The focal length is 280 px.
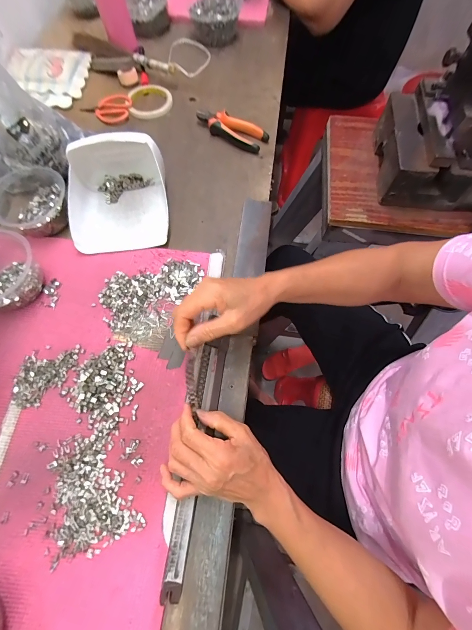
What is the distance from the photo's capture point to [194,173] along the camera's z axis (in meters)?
0.516

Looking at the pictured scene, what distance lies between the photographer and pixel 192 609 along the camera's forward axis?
292mm

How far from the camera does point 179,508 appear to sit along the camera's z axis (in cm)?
30.9

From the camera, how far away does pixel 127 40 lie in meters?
0.637

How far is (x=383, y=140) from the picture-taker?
1.780 feet

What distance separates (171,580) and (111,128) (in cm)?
74.9

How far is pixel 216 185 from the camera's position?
513 mm

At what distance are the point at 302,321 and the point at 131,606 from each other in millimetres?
483

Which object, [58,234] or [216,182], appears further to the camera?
[216,182]

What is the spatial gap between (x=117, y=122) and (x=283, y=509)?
0.732m

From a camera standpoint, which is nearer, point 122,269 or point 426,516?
point 426,516

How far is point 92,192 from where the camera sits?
0.492 meters

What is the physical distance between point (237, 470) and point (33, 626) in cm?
25.3

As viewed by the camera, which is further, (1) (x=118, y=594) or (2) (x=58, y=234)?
(2) (x=58, y=234)

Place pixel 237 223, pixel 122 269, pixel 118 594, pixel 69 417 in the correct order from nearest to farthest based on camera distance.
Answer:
pixel 118 594 → pixel 69 417 → pixel 122 269 → pixel 237 223

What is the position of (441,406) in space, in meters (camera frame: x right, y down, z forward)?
(0.191, 0.085, 0.258)

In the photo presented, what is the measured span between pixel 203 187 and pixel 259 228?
0.458ft

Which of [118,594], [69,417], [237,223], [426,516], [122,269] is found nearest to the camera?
[426,516]

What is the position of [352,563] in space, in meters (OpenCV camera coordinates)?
(0.123, 0.263, 0.294)

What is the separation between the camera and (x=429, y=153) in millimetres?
476

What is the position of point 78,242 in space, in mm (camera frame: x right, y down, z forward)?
(-246, -113, 435)

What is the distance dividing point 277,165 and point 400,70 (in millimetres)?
981

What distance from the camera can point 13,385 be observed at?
1.197 feet
